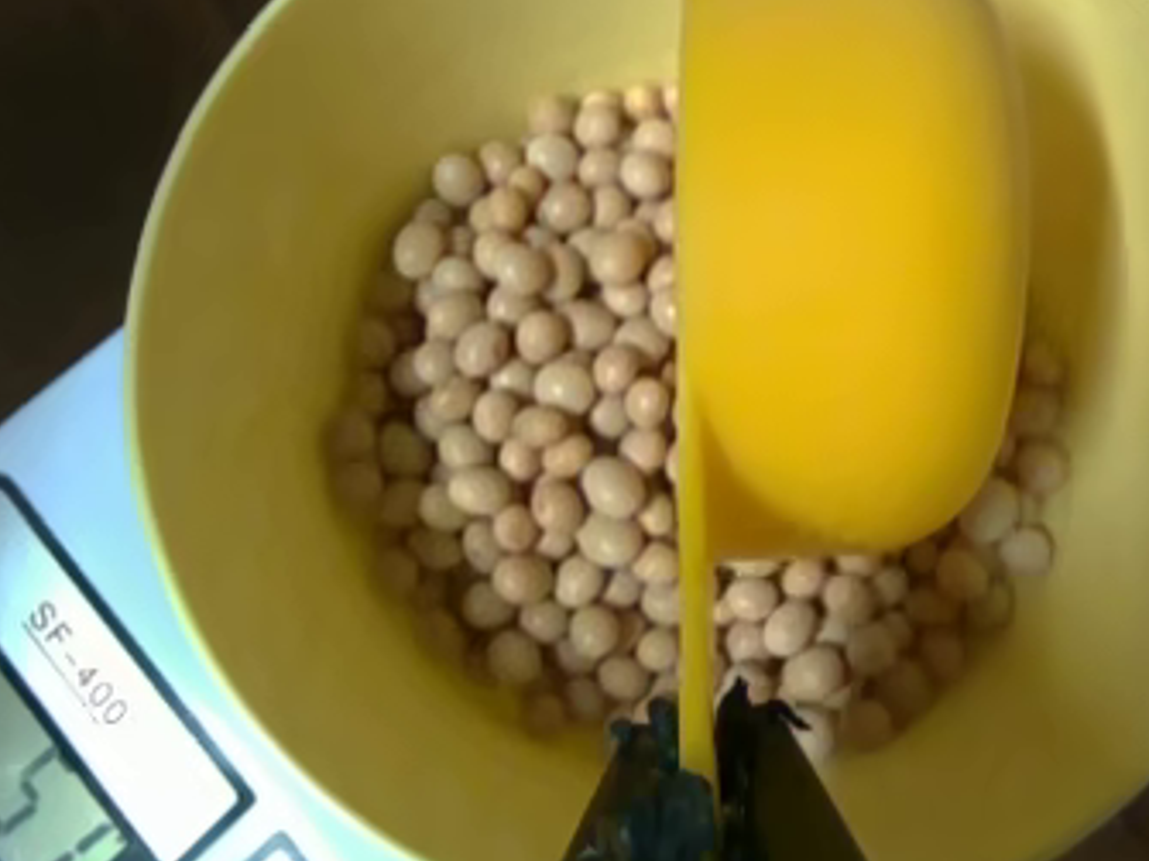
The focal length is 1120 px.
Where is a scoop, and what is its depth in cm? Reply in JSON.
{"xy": [848, 121], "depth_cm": 9.5}
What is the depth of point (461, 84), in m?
0.141
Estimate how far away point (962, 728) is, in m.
0.126
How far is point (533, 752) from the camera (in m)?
0.130
